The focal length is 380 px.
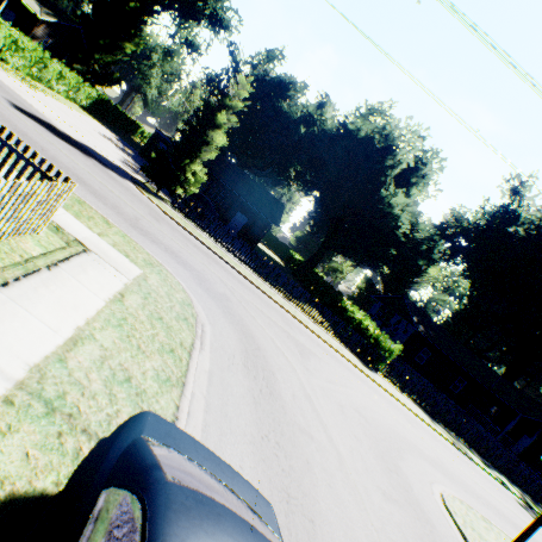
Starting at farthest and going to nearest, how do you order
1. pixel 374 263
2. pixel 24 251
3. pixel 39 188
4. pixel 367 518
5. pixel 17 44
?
pixel 374 263, pixel 17 44, pixel 367 518, pixel 24 251, pixel 39 188

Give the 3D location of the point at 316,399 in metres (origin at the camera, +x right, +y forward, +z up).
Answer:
(1.27, 11.81, -3.75)

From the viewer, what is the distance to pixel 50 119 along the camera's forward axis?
1845 cm

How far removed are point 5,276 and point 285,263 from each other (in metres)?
55.5

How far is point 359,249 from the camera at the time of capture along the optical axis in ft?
158

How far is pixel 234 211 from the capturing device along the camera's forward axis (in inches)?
1418

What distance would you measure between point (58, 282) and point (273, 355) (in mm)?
7596

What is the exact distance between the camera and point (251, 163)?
196 feet

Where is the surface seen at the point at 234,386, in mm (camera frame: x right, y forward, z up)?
(-819, 8287, -2432)

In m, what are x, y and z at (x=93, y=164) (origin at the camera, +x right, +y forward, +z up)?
(-8.36, 16.82, 5.00)

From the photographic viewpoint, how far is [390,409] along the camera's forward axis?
19.5 meters

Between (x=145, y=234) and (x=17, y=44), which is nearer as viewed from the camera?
(x=145, y=234)

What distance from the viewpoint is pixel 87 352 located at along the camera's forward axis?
17.2 ft

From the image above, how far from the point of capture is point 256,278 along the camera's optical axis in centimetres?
2360

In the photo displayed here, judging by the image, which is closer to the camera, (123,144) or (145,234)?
(145,234)

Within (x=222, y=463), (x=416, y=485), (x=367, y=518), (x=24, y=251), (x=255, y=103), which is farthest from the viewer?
(x=255, y=103)

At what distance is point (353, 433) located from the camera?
11760 millimetres

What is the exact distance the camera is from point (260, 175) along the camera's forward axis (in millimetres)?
63610

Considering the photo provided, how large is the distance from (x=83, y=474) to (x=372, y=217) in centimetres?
4035

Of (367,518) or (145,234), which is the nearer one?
(367,518)

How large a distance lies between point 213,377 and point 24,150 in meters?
5.92

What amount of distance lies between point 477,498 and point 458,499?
3.87m

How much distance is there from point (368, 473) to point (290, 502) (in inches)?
173
